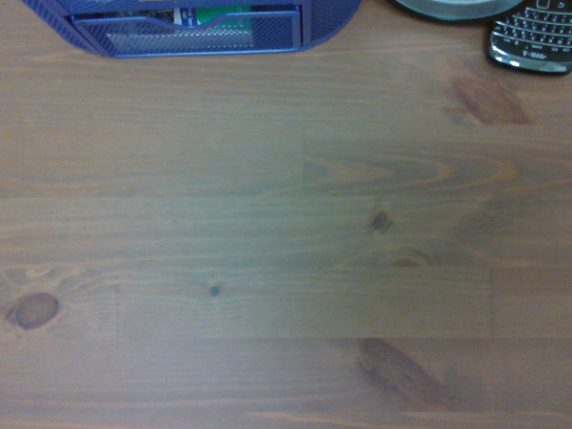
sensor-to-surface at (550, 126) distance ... 41.4 cm.
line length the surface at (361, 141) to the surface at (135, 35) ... 18.0 cm.
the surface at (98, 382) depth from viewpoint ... 41.5 cm.
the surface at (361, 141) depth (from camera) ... 42.4 cm.
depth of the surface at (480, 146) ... 41.6 cm.
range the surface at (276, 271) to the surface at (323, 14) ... 18.3 cm.
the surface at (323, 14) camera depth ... 40.3 cm.
